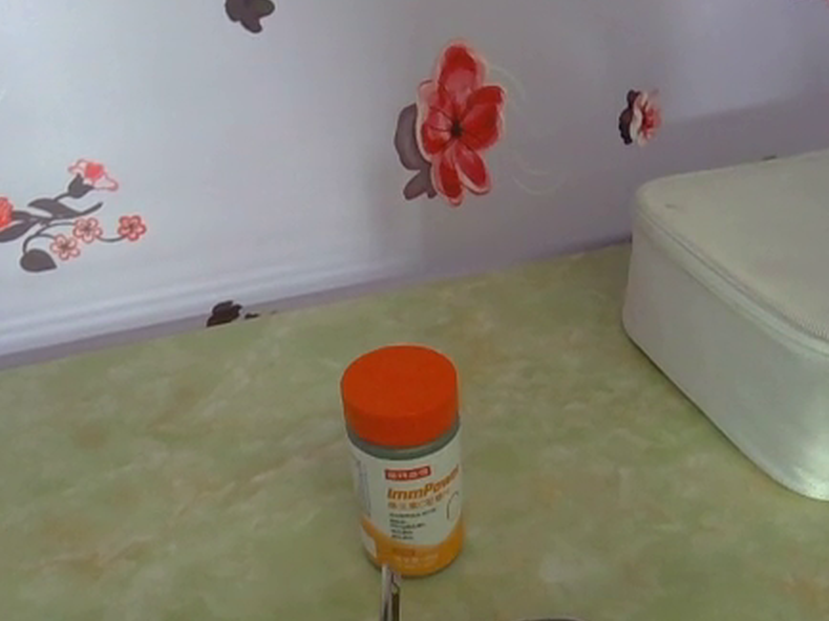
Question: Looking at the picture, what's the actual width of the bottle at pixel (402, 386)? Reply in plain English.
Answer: For the bottle at pixel (402, 386), the width is 4.8cm.

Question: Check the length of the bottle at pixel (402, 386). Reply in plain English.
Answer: At full length, the bottle at pixel (402, 386) measures close to 11.4cm.

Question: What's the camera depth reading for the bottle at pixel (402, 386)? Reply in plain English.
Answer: Relative to the camera, the bottle at pixel (402, 386) sits at a depth of 32.4cm.

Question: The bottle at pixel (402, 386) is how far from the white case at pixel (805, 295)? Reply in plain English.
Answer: The direct distance between the white case at pixel (805, 295) and the bottle at pixel (402, 386) works out to 22.2cm.

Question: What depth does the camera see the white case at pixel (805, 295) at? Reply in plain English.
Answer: The white case at pixel (805, 295) lies at roughly 38.2cm from the camera.

